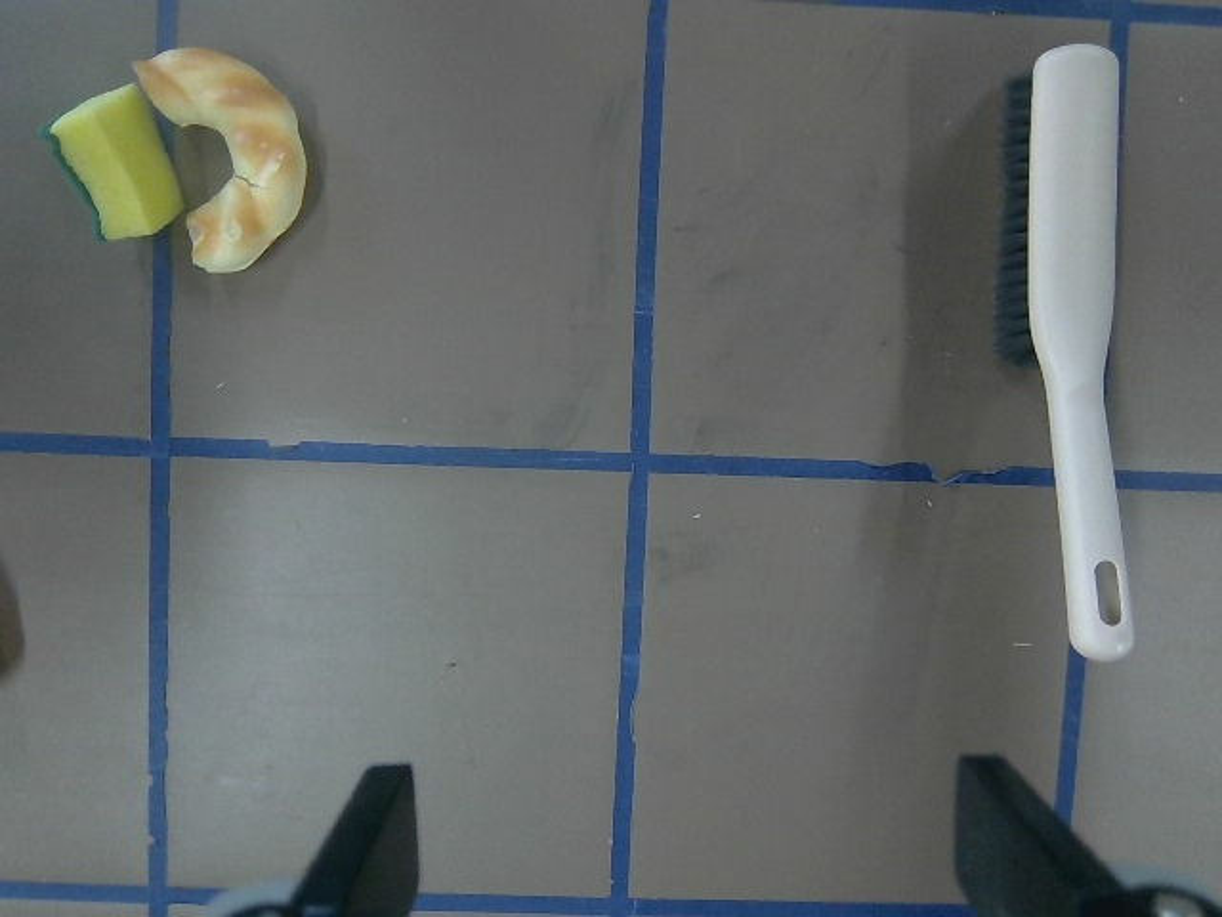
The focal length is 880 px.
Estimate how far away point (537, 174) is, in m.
0.446
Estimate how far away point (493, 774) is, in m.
0.469
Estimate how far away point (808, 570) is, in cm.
46.5
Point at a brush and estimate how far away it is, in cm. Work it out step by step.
Location: (1062, 113)
Endpoints: (1053, 51), (1066, 601)
Size in pixels = sqrt((1066 - 1053)^2 + (601 - 51)^2) = 550 px
Physical size ≈ 24.7 cm
Depth = focal length * physical size / size in pixels = 880 * 24.7 / 550 = 39.5 cm
